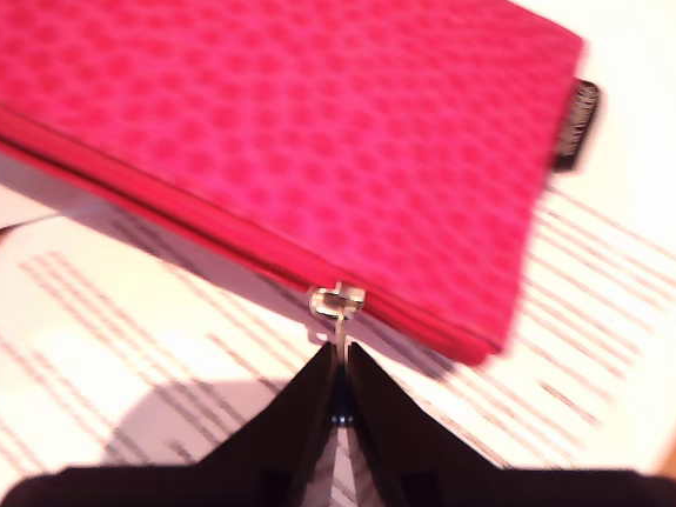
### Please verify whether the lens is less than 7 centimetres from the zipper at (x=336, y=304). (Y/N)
N

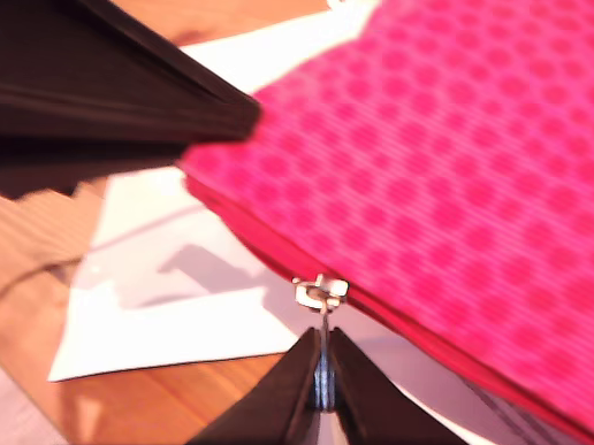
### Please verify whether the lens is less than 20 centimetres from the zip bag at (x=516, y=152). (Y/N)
Y

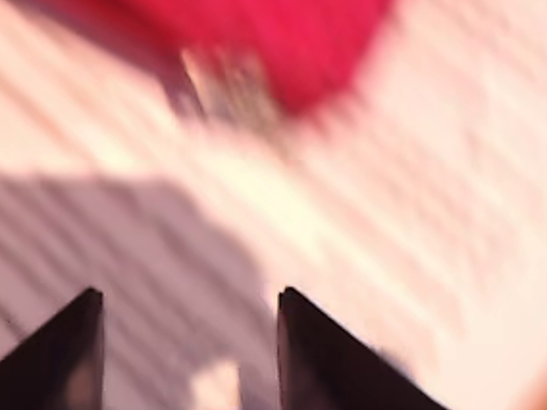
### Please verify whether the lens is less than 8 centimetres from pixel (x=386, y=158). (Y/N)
N

